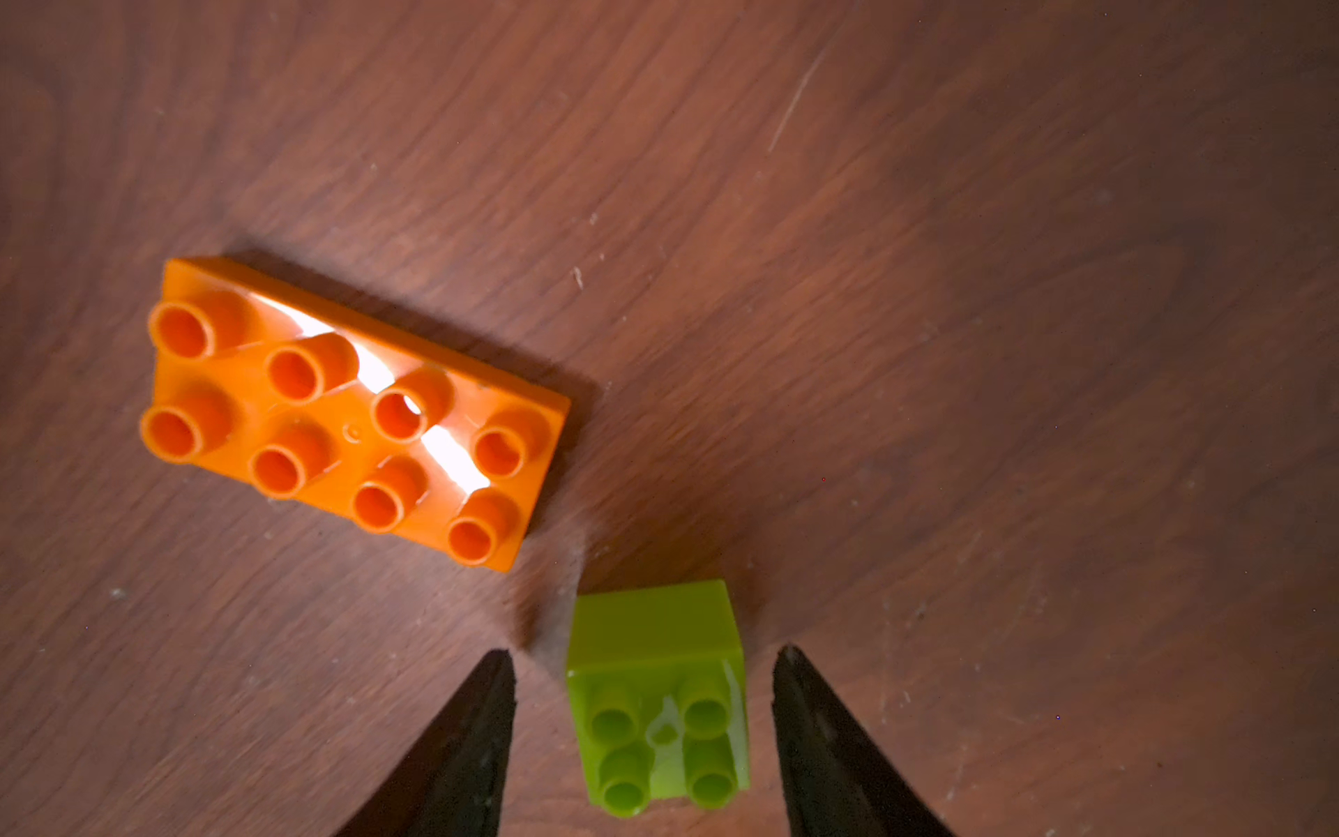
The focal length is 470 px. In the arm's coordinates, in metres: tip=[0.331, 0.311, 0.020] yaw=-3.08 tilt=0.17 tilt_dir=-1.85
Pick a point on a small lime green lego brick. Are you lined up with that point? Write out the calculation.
Small lime green lego brick: at (656, 697)
Spot straight below the gripper: (649, 677)
Offset right in the picture ≈ 0.000 m
Offset up in the picture ≈ 0.004 m
Picture right, in the arm's axes = (cos(yaw), sin(yaw)) = (cos(-3.08), sin(-3.08)) = (-0.998, -0.062)
Picture up, in the arm's axes = (-sin(yaw), cos(yaw)) = (0.062, -0.998)
Move = offset right × picture right + offset up × picture up = 0.000 × (-0.998, -0.062) + 0.004 × (0.062, -0.998) = (0.000, -0.004) m
Goal = tip + move = (0.331, 0.311) + (0.000, -0.004) = (0.331, 0.307) m
Distance to move = √(0.000² + (-0.004)²) = 0.004 m
Lined up (within 0.02 m)? 0.004 < 0.02, so yes
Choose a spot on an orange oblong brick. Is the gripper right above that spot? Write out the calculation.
Orange oblong brick: at (347, 412)
Spot straight below the gripper: (649, 677)
Offset right in the picture ≈ -0.052 m
Offset up in the picture ≈ 0.051 m
Picture right, in the arm's axes = (cos(yaw), sin(yaw)) = (cos(-3.08), sin(-3.08)) = (-0.998, -0.062)
Picture up, in the arm's axes = (-sin(yaw), cos(yaw)) = (0.062, -0.998)
Move = offset right × picture right + offset up × picture up = -0.052 × (-0.998, -0.062) + 0.051 × (0.062, -0.998) = (0.055, -0.048) m
Goal = tip + move = (0.331, 0.311) + (0.055, -0.048) = (0.386, 0.263) m
Distance to move = √(0.055² + (-0.048)²) = 0.073 m
Lined up (within 0.02 m)? 0.073 ≥ 0.02, so no
